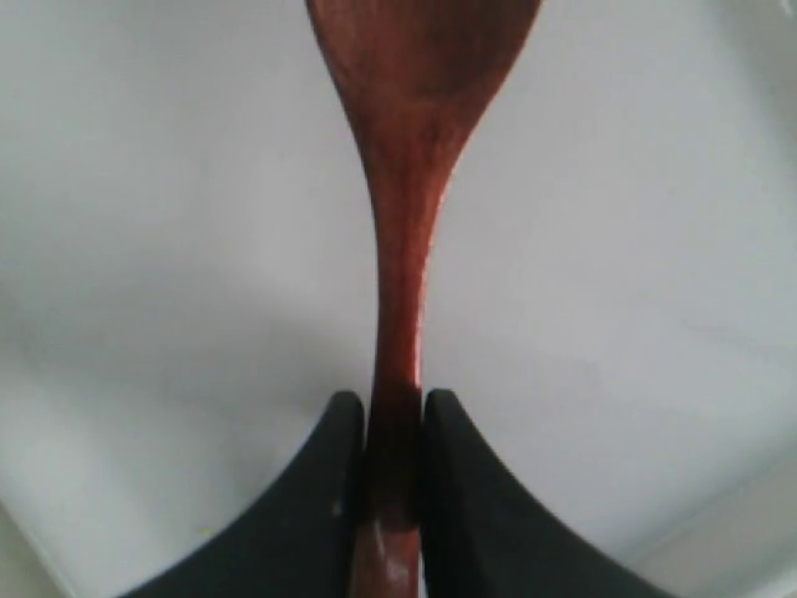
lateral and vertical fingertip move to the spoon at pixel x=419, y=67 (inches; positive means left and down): [-0.2, -2.7]
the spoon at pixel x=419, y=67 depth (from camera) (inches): 3.8
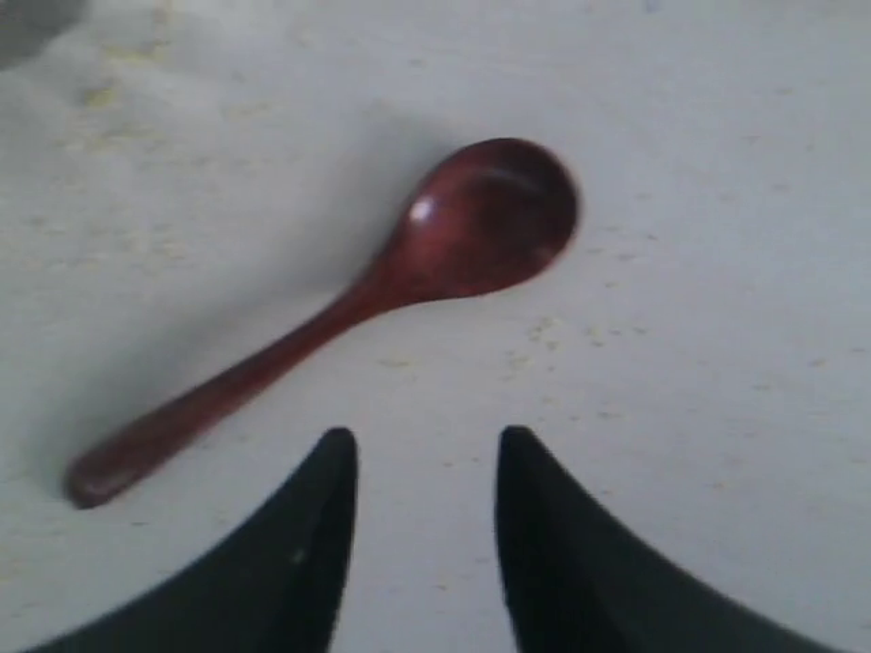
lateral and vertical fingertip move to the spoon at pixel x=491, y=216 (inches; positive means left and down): [-0.8, -1.0]
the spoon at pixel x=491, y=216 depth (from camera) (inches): 7.7
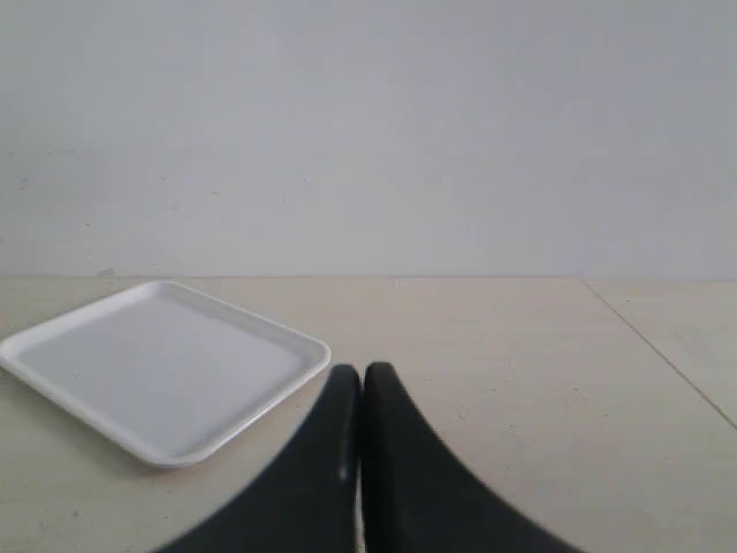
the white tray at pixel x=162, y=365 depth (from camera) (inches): 20.2
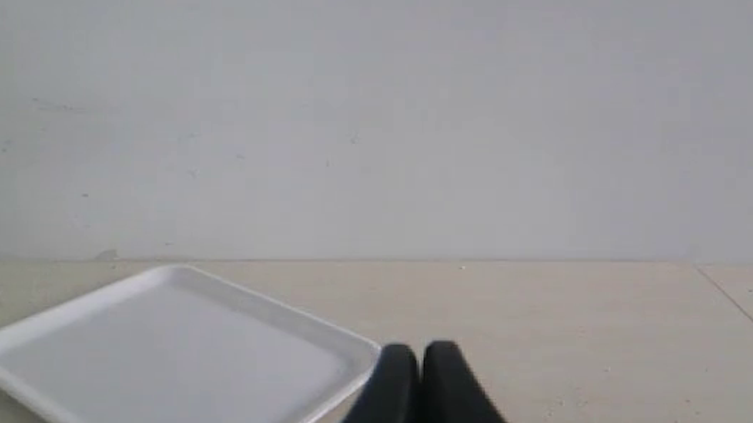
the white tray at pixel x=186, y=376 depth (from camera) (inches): 20.0
